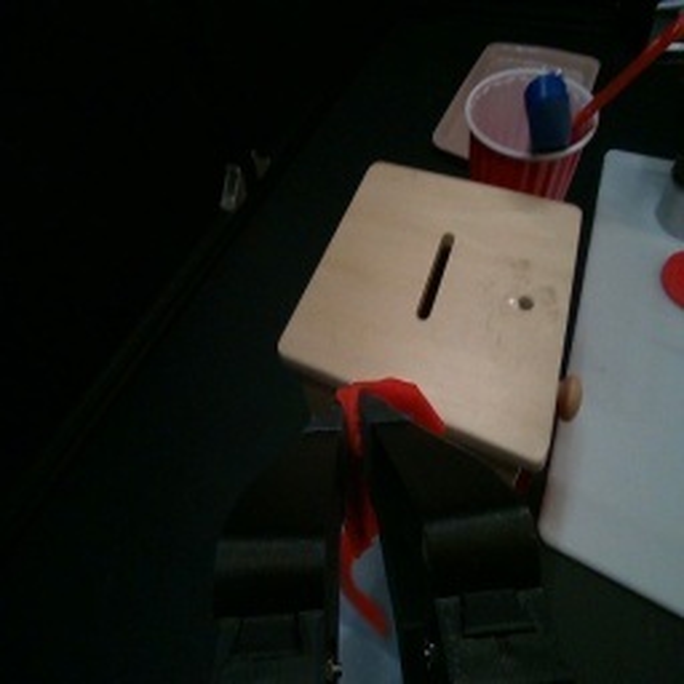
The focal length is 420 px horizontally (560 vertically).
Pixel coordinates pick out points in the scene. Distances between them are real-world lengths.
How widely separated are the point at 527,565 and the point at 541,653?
0.010 meters

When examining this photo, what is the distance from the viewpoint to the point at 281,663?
0.065 meters

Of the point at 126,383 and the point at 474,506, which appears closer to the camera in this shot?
the point at 474,506

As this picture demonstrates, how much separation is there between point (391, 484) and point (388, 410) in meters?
0.027

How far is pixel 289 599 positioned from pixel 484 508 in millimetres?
36

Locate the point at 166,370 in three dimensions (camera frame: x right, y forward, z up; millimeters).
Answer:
(-194, 461, -22)

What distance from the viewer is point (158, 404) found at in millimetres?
441

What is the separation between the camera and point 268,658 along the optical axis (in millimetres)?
66

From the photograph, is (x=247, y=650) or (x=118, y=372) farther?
(x=118, y=372)

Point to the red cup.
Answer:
(522,134)

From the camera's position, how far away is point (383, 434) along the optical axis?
4.26 inches

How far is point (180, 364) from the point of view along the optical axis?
0.462m

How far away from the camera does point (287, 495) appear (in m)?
0.084

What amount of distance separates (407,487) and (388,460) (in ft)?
0.048

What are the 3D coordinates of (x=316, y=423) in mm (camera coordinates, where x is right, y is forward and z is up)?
(-7, 119, -17)

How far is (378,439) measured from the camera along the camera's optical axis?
0.354 ft

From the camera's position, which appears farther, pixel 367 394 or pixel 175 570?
pixel 175 570

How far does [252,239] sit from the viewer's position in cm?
53.8
